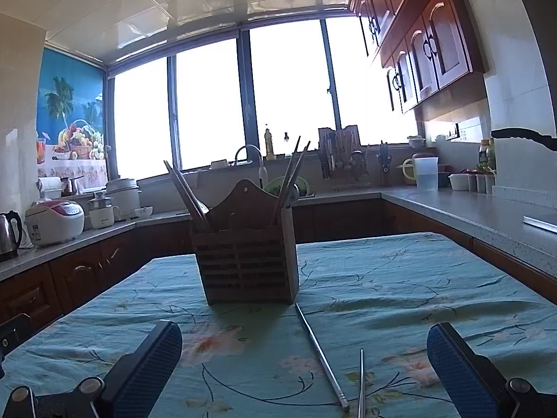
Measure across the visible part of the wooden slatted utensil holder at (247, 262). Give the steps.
Real size ≈ 19.1 cm
Opposite edges: (237, 184), (250, 301)
Size in the image = √((250 - 237)² + (301 - 184)²) = 118 px
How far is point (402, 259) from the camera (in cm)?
54.8
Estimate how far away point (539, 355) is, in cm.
19.4
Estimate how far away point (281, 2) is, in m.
1.715
